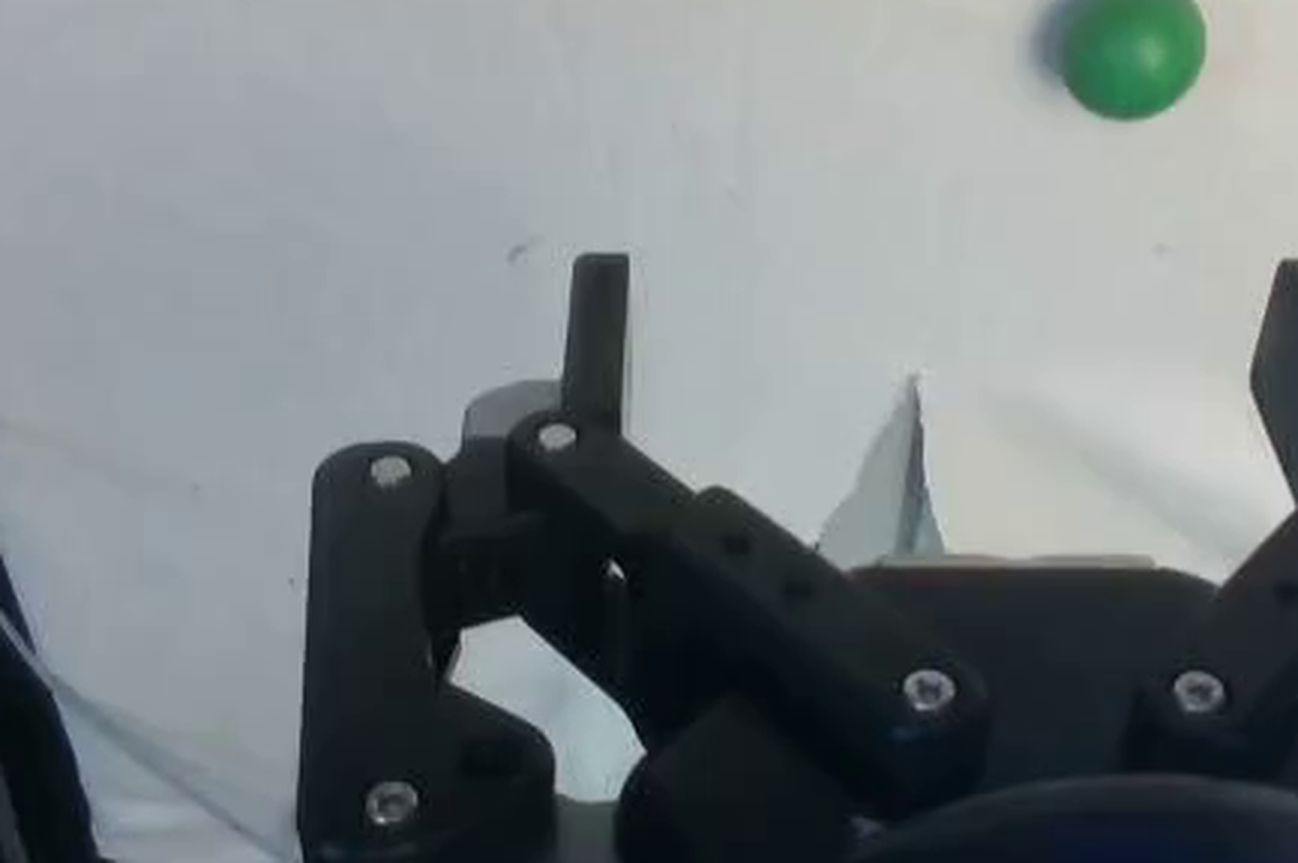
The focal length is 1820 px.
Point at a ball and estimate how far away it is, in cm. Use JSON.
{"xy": [1134, 46], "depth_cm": 54.3}
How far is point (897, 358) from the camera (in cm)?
68.1
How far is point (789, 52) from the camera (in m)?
0.589
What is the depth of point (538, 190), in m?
0.632
